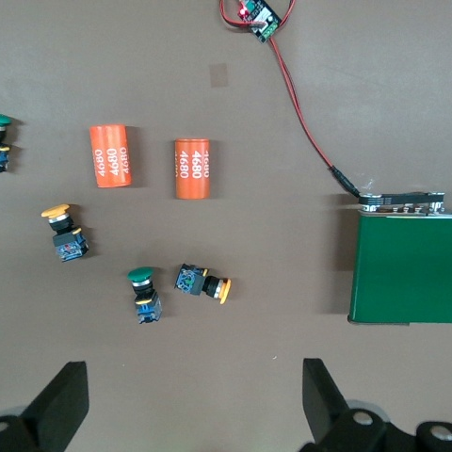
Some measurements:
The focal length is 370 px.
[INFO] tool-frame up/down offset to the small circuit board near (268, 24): Up 12 inches.
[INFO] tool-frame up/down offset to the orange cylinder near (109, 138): Up 6 inches.
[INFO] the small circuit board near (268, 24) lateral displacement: Right 3 inches.
